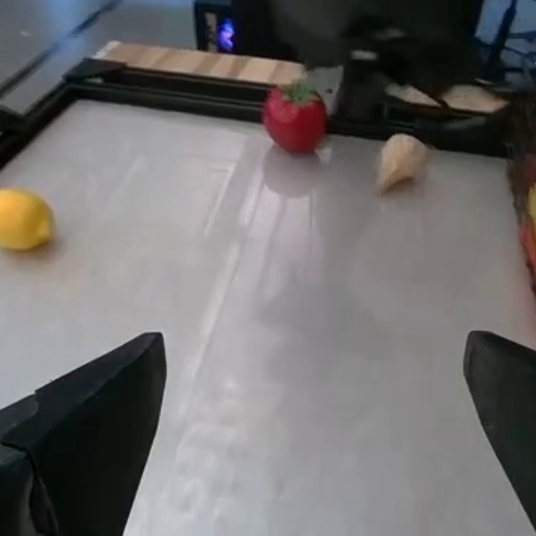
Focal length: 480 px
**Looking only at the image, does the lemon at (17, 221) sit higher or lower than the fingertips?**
In the image, the lemon at (17, 221) appears higher than the fingertips.

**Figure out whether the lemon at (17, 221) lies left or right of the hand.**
Left.

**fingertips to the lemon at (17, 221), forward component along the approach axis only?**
28.9 centimeters from the fingertips.

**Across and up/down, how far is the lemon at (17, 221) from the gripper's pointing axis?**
The gripper should go 22.1 centimeters to the left and 4.0 centimeters down.

